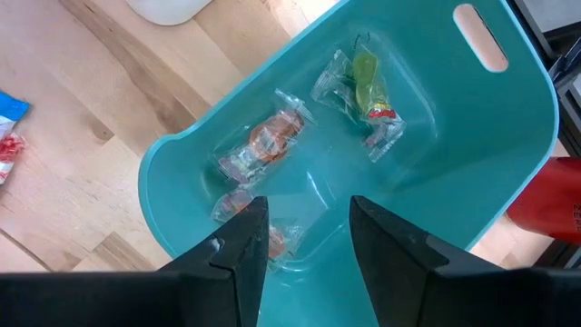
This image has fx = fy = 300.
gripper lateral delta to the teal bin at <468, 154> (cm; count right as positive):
11.4
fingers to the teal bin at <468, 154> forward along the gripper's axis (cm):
9.7
